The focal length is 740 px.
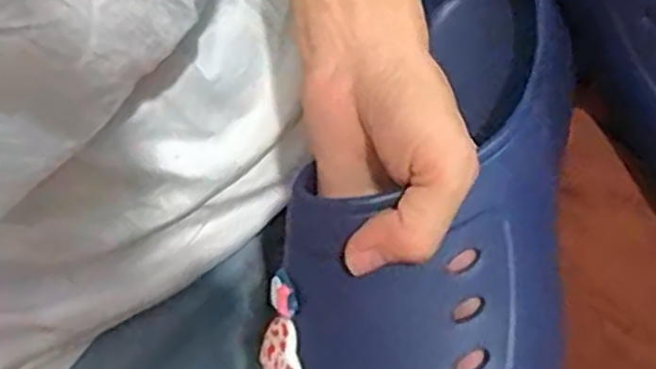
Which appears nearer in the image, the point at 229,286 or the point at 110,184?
the point at 110,184

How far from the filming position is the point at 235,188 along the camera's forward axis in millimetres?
442

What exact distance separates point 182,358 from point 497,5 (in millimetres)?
277

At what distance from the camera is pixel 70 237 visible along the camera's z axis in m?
0.430

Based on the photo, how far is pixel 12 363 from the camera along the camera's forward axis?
47.9 centimetres

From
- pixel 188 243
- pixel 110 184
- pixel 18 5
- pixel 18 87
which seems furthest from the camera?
pixel 188 243

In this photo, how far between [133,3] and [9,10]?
42mm

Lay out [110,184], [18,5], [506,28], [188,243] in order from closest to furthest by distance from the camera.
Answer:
[18,5]
[506,28]
[110,184]
[188,243]

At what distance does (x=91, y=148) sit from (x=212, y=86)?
65 mm

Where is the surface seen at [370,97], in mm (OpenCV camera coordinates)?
(16, -31, 267)

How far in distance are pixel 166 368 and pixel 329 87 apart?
252mm

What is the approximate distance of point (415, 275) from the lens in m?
0.281

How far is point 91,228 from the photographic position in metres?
0.427

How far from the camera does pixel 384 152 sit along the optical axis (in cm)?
27.0

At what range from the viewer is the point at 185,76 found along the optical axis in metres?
0.394

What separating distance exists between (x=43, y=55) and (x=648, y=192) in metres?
0.267

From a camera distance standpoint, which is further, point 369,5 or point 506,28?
point 506,28

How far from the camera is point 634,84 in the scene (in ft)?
1.023

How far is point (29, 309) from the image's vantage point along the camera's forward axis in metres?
0.458

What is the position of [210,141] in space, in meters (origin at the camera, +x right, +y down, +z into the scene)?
(-0.060, -0.024, 0.420)

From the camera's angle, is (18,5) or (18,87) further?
(18,87)

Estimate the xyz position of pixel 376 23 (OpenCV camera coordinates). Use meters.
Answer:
(0.019, -0.062, 0.283)

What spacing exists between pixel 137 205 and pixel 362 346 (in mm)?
184
